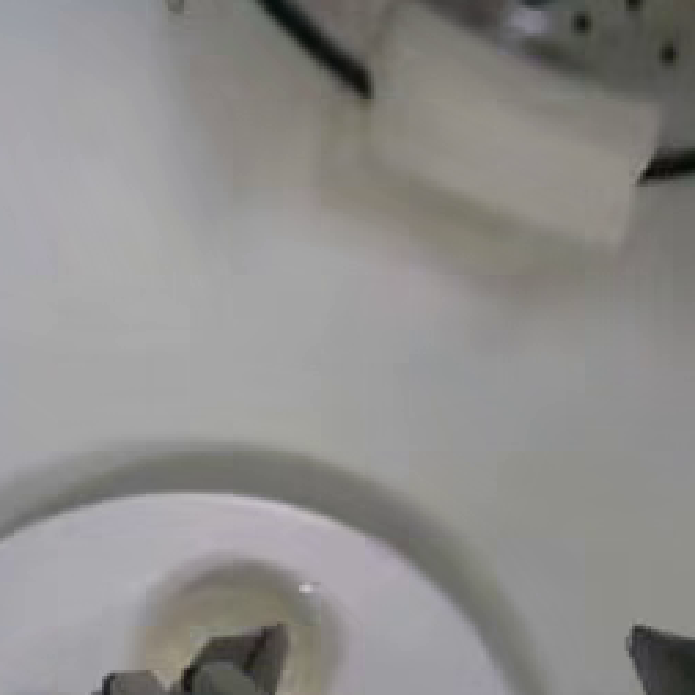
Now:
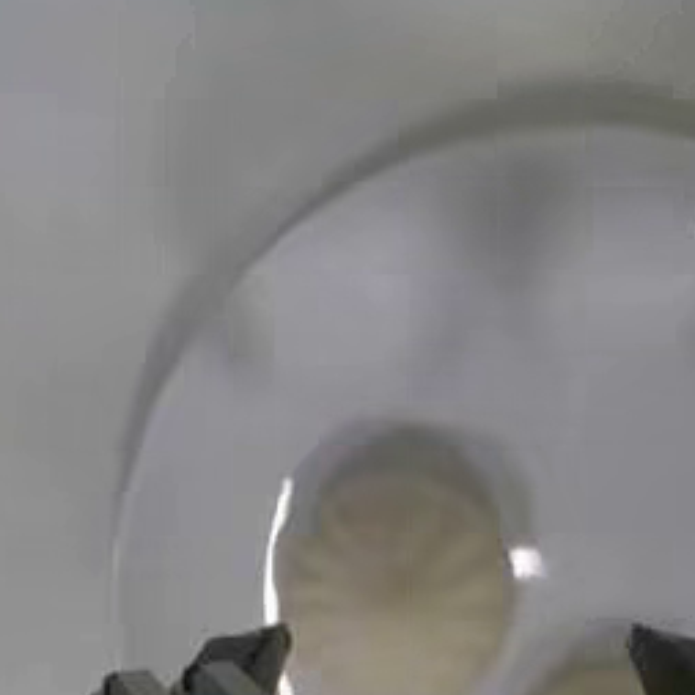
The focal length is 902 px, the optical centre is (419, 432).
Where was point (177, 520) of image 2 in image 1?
out of view
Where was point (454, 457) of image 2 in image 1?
out of view
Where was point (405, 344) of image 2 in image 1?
[108, 630]
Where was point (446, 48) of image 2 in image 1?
[185, 396]
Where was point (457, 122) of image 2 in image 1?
[185, 454]
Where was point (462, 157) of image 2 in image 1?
[183, 484]
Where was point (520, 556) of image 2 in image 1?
out of view
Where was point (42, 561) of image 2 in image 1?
out of view
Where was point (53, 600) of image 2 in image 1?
out of view
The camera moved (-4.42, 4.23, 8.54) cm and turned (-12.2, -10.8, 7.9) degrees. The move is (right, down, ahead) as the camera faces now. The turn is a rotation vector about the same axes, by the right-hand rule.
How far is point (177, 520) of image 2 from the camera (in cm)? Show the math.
In image 1: out of view, so can't triangulate
Depth by eye ~ 30.8 cm
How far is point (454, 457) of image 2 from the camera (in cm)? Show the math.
In image 1: out of view, so can't triangulate
Depth by eye ~ 32.0 cm
